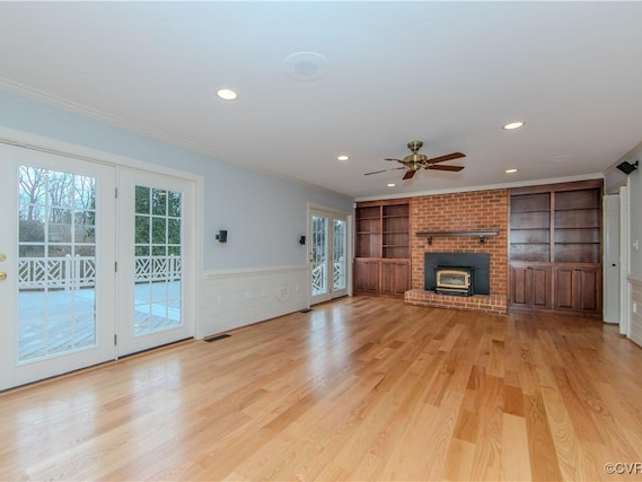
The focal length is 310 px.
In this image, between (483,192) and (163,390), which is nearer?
(163,390)

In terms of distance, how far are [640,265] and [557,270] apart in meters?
1.69

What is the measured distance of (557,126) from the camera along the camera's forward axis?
3157 millimetres

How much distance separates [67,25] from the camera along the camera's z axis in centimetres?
169

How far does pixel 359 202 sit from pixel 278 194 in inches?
113

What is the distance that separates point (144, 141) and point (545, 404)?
438 centimetres

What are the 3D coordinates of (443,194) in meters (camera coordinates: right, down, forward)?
(2.55, -0.97, 6.44)

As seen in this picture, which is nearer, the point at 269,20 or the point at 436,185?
the point at 269,20

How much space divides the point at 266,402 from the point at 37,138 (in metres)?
2.88

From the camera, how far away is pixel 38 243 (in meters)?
2.57

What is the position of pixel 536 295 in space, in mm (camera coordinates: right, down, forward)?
(3865, 972, 5597)

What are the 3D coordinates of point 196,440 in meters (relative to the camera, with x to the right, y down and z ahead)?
(-0.76, 1.22, 1.85)

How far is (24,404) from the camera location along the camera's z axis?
221 cm

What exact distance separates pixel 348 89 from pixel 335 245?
4698mm

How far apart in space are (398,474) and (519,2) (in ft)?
8.17

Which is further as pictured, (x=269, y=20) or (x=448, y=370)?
(x=448, y=370)

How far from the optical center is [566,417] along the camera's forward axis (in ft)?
7.12

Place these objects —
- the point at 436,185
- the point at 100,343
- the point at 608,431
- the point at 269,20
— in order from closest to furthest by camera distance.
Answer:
the point at 269,20 < the point at 608,431 < the point at 100,343 < the point at 436,185

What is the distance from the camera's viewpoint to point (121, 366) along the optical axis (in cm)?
293

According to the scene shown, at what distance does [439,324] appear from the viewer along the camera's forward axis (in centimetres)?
474

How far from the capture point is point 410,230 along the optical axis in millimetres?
6826

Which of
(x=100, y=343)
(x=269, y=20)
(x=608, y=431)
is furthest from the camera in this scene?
(x=100, y=343)

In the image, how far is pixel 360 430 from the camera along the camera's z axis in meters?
1.99
